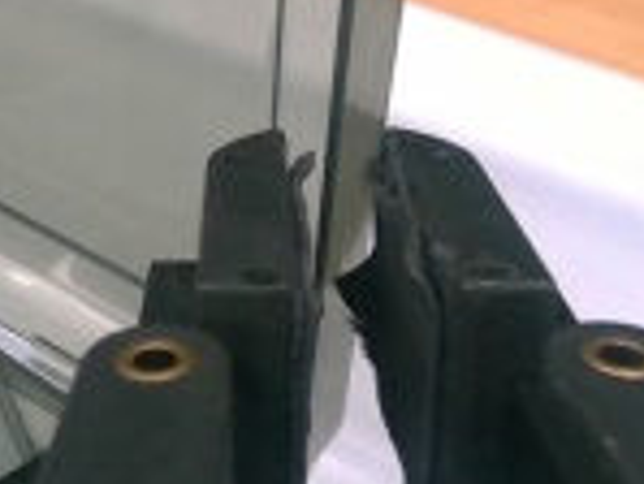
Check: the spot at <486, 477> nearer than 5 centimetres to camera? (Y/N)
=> N.
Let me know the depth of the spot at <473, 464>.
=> About 8.1 centimetres.
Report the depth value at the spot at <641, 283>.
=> 20.5 centimetres, roughly.
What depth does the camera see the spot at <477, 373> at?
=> Close to 7.8 centimetres.
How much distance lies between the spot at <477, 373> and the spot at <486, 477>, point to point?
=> Somewhere around 1.0 centimetres.
